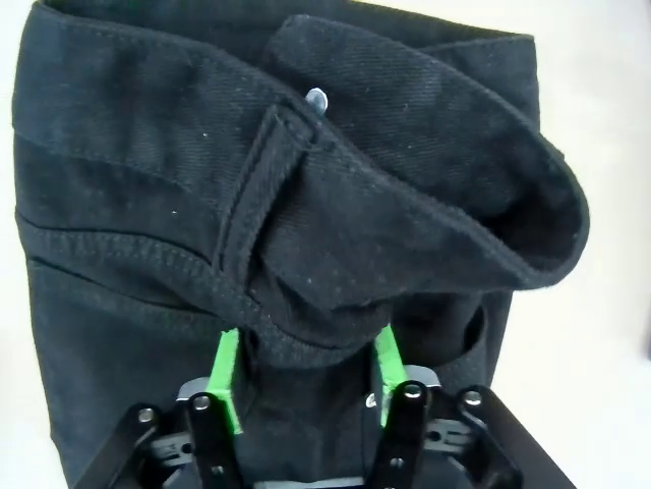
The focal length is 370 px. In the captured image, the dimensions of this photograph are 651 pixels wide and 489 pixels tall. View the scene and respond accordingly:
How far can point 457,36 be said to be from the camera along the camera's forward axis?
0.120 m

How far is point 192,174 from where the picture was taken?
0.368 feet

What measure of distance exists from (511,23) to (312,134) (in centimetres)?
11.3

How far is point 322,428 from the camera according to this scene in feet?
0.463

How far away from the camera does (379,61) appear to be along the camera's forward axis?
100 millimetres

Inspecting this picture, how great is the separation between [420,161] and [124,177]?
0.333 feet

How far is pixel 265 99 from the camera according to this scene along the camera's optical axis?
96mm

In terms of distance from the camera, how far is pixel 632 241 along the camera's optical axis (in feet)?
0.526

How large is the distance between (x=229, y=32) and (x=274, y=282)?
3.45 inches

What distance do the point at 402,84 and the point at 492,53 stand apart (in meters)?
0.052

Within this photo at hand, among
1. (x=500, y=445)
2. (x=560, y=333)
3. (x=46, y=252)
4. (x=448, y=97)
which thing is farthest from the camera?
(x=560, y=333)

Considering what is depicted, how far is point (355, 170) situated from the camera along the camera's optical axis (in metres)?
0.092

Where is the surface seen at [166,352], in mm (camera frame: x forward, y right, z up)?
(136, -63, -40)

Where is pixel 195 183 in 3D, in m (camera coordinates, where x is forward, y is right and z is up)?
(0.113, -0.041, 0.022)

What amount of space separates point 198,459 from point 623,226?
0.222 meters

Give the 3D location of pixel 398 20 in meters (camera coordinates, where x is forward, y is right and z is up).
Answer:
(0.119, 0.028, 0.088)

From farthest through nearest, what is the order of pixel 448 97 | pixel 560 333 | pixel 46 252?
pixel 560 333 > pixel 46 252 > pixel 448 97

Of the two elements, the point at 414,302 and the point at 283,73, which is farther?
the point at 414,302

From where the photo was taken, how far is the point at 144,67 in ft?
0.328

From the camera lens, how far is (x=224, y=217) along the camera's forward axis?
110 mm

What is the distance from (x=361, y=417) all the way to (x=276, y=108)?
4.78 inches

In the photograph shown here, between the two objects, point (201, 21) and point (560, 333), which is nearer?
point (201, 21)

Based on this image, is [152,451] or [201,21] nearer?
[152,451]
